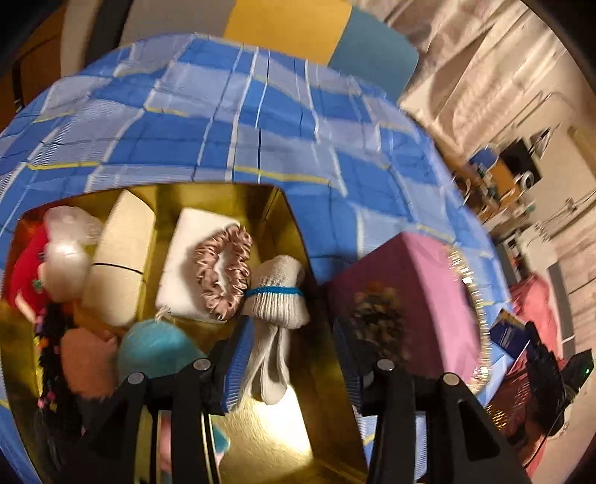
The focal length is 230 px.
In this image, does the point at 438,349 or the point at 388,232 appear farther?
the point at 388,232

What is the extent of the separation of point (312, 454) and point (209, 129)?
0.411 meters

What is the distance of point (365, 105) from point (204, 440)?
72.9cm

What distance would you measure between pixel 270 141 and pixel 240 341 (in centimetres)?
29.2

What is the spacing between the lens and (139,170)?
21.2 centimetres

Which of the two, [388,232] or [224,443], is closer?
[224,443]

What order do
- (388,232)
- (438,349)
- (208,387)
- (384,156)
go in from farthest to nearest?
(384,156) → (388,232) → (438,349) → (208,387)

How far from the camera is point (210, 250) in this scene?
16.4cm

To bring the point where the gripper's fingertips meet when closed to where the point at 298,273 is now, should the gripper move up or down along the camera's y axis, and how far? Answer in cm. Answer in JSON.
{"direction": "up", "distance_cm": 2.5}

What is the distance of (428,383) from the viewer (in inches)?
2.59

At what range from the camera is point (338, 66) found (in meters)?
0.605

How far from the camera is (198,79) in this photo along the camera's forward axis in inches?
12.31

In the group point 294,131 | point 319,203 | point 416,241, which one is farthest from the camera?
point 294,131

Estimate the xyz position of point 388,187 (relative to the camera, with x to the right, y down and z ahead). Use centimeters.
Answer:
(18.6, -14.1, 40.2)

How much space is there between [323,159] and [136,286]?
322mm

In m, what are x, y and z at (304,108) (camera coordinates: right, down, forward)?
(0.026, -0.347, 0.440)

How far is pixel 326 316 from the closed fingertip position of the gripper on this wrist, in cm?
4.1

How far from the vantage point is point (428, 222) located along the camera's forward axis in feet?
1.389

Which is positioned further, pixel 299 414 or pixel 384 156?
pixel 384 156

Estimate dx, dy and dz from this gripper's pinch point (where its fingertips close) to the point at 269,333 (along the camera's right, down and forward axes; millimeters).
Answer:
(-17, 17, 25)

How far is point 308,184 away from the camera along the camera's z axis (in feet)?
0.947

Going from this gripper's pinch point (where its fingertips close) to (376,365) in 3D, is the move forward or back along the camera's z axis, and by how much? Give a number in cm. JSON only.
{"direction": "back", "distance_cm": 5.6}

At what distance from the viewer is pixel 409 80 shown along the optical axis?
73.0 centimetres

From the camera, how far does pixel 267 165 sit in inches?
11.11

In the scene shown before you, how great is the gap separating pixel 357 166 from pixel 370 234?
160mm

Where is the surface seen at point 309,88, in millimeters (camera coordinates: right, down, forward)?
(47, -480, 507)

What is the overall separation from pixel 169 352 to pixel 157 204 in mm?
137
